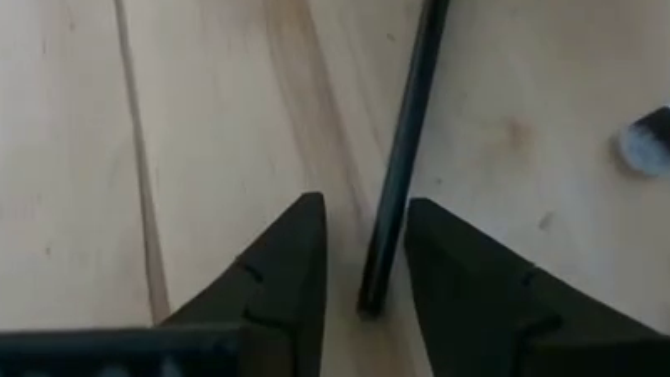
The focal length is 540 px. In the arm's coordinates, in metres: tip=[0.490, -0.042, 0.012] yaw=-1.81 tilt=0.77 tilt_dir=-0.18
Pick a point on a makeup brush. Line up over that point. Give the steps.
Makeup brush: at (657, 139)
Where the gripper would land: (374, 220)
Gap right in the picture ≈ 0.053 m
Gap up in the picture ≈ 0.011 m
Picture right, in the arm's axes = (cos(yaw), sin(yaw)) = (cos(-1.81), sin(-1.81)) = (-0.237, -0.972)
Picture up, in the arm's axes = (-sin(yaw), cos(yaw)) = (0.972, -0.237)
Move = gap right × picture right + gap up × picture up = 0.053 × (-0.237, -0.972) + 0.011 × (0.972, -0.237) = (-0.002, -0.054) m
Goal = tip + move = (0.490, -0.042) + (-0.002, -0.054) = (0.488, -0.096) m
Distance to move = √((-0.002)² + (-0.054)²) = 0.054 m
Lined up before moving (within 0.02 m)? 0.054 ≥ 0.02, so no
